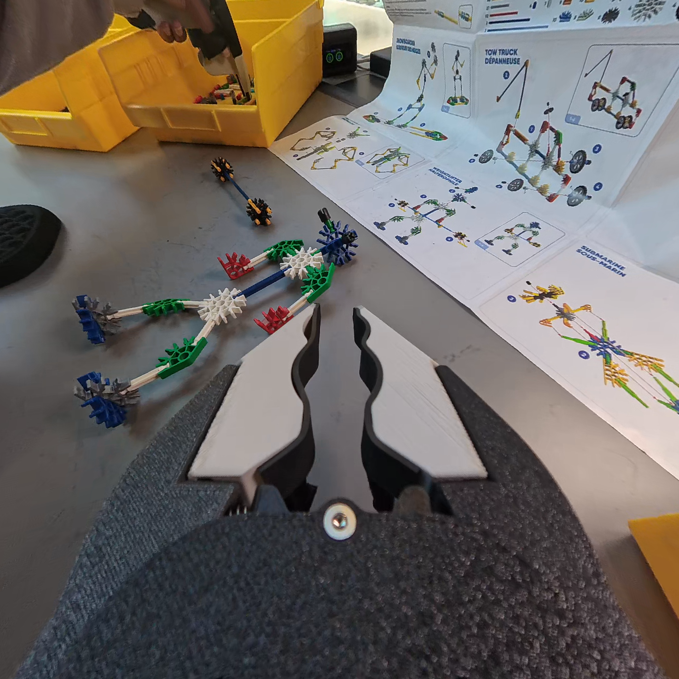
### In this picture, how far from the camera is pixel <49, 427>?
7.8 in

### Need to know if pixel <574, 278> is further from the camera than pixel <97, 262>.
no

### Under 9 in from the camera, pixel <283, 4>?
no

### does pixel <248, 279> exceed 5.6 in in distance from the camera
yes

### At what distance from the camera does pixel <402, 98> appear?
16.7 in

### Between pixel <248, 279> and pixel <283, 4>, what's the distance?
21.0 in

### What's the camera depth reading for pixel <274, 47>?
13.7 in

